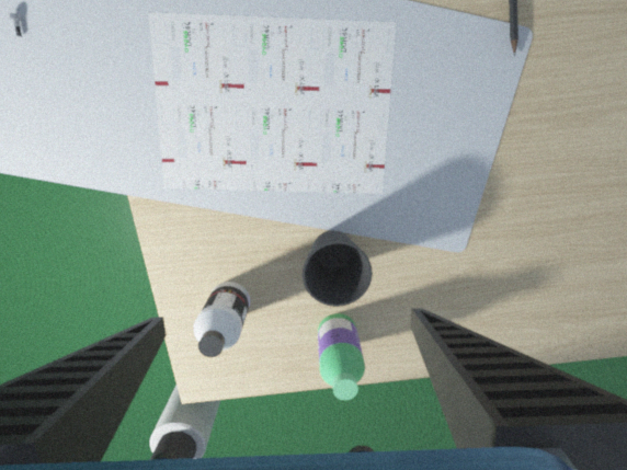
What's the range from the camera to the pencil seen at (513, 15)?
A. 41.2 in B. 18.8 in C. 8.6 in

B

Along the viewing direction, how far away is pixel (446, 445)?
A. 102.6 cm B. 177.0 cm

B

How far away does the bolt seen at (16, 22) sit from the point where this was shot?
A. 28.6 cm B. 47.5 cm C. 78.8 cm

B

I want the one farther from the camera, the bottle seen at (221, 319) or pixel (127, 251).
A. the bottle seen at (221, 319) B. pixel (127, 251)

B

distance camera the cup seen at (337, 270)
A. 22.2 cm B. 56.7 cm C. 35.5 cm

B

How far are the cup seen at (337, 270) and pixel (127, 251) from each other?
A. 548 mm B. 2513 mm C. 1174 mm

C

